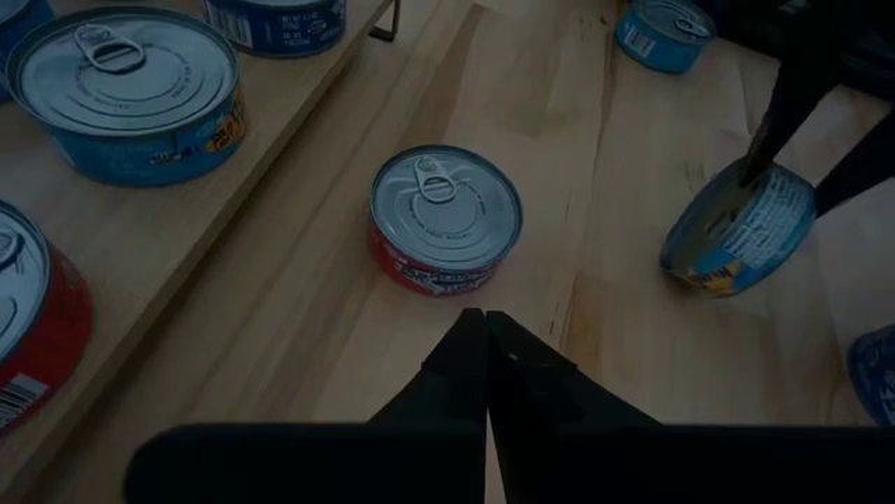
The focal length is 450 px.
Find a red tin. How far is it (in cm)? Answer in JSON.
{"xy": [445, 217], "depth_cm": 24.7}
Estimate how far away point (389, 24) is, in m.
0.38
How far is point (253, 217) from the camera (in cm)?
25.6
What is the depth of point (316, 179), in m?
0.28
